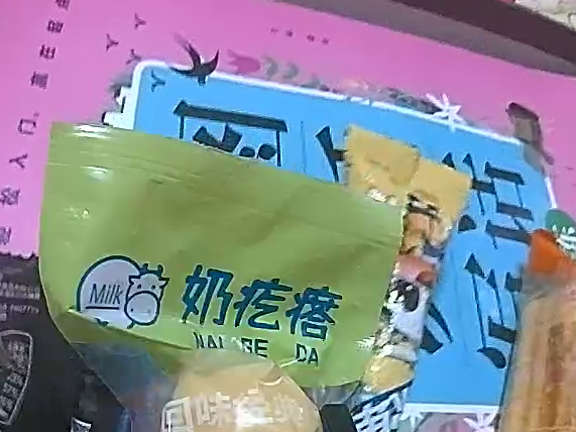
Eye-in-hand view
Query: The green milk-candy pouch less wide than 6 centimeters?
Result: yes
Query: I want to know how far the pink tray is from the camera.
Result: approximately 20.8 centimeters
